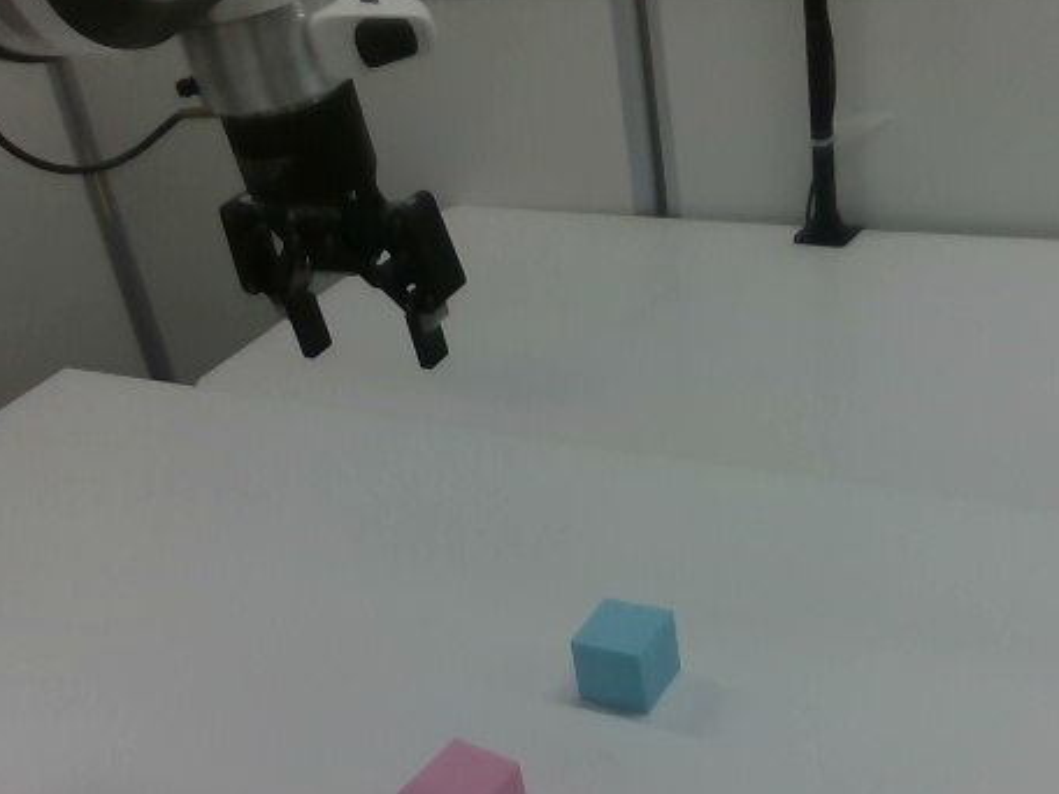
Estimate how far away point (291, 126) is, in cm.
75.0
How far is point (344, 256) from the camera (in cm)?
80.5
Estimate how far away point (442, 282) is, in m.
0.803
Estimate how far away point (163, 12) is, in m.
0.651
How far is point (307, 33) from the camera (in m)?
0.728
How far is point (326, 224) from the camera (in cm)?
80.5
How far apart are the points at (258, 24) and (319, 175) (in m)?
0.085
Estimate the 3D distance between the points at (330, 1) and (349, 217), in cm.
11.5
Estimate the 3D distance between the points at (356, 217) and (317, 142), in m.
0.049
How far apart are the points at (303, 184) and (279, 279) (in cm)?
9.6
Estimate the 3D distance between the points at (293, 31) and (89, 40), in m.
0.113
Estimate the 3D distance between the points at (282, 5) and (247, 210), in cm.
15.3
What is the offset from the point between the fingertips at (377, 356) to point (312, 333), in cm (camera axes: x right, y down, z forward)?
-4.2, -1.6, 1.1
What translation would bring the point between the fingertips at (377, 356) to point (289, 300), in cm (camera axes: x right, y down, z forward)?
-5.2, -3.3, -1.1
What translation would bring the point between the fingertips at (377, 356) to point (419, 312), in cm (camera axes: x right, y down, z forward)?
3.3, -2.0, -5.0
